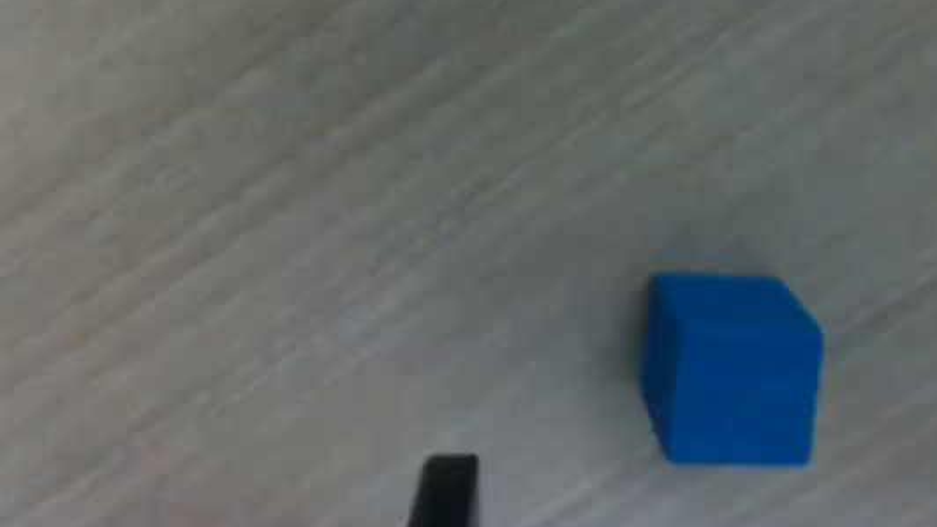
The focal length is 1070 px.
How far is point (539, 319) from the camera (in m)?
0.20
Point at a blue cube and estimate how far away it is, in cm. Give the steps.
Position in the image: (733, 346)
Edges: (727, 464), (737, 277)
Apparent span = √((737 − 727)² + (464 − 277)²) = 187 px
True span ≈ 3.4 cm
Distance from the camera = focal length × true span ÷ apparent span = 1070 × 3.4 ÷ 187 = 19.5 cm
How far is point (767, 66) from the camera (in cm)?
19.9
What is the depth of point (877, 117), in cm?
20.3
